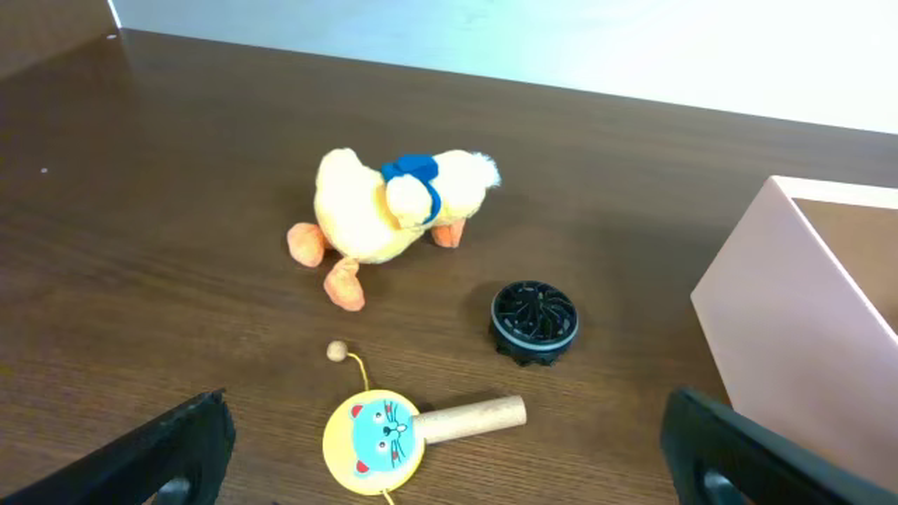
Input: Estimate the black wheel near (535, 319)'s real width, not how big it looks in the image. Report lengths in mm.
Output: About 51 millimeters across.
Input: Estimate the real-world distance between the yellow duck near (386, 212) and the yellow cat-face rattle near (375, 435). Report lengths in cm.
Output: It's about 12.9 centimeters.
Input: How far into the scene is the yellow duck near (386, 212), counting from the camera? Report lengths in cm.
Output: Close to 28.1 centimeters.
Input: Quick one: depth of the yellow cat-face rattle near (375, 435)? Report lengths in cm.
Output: Depth: 22.0 centimeters.
